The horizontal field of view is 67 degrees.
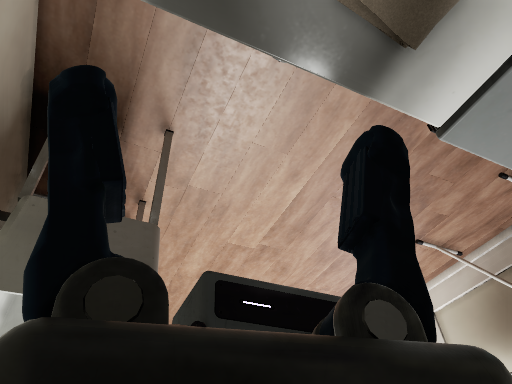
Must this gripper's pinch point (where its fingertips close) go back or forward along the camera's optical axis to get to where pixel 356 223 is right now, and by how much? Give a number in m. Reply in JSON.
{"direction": "back", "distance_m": 0.022}

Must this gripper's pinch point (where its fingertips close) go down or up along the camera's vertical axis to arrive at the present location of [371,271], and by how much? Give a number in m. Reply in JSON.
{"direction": "down", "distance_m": 0.039}

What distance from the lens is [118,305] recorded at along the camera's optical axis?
63 millimetres

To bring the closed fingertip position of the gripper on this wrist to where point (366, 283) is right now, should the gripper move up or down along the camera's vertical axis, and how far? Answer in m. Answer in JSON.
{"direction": "down", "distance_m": 0.040}

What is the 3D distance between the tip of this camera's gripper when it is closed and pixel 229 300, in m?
0.41

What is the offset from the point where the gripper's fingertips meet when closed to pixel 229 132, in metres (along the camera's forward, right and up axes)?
(1.603, -0.114, 0.246)

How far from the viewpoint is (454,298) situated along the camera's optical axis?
2591 millimetres

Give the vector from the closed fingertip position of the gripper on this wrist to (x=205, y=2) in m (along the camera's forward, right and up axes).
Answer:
(0.384, -0.061, 0.228)

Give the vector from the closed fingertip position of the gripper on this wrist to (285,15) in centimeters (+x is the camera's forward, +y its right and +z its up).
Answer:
(40.2, 4.5, 21.9)

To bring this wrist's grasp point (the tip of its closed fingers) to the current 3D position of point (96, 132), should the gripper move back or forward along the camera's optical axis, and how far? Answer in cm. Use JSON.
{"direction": "back", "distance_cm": 3.1}

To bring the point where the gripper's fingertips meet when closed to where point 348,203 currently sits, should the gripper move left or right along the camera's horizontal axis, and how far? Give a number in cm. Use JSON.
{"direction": "right", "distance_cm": 3.1}

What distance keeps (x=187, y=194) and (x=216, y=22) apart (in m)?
1.53

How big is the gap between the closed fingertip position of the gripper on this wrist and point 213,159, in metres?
1.73

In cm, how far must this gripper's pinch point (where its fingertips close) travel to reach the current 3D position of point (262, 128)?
161.8

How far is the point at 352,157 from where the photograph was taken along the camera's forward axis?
0.402 ft

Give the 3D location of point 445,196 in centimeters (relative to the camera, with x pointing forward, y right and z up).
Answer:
(212.1, 104.5, -2.5)

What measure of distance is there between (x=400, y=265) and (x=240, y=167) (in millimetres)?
1804

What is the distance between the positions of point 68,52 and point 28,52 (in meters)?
0.13

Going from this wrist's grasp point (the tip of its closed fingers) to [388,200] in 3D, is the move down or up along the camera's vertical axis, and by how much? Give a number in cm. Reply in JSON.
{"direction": "down", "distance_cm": 2.3}

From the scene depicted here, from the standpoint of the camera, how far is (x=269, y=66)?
1.50m
